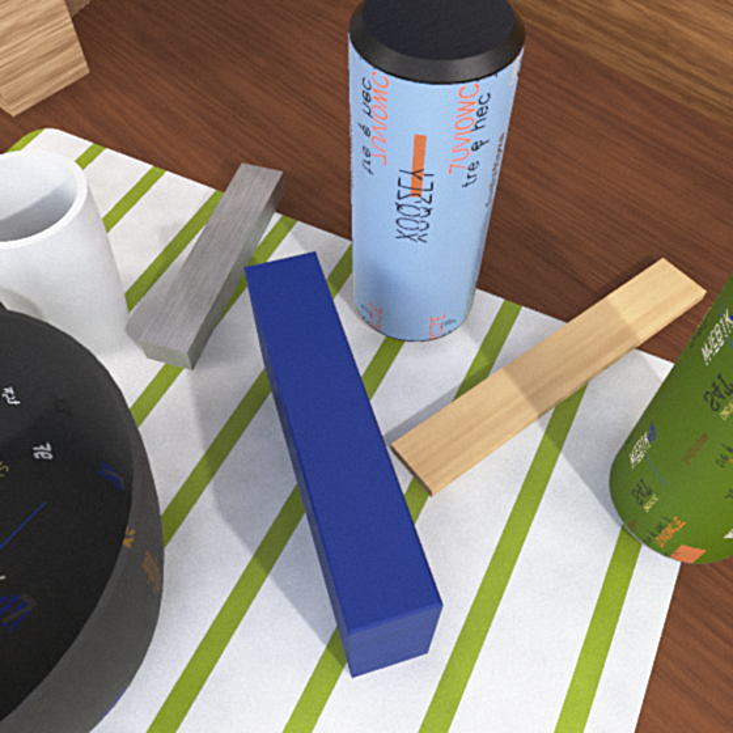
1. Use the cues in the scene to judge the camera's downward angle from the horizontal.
57°
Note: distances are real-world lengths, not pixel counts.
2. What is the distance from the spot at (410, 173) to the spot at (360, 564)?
12.2 cm
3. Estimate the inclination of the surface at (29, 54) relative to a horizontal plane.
90°
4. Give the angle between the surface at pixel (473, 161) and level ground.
90°
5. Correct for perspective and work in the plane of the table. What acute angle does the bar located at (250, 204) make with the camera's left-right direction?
73°
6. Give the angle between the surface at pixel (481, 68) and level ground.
46°
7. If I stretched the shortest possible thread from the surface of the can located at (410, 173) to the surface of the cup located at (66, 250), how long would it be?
9.4 cm
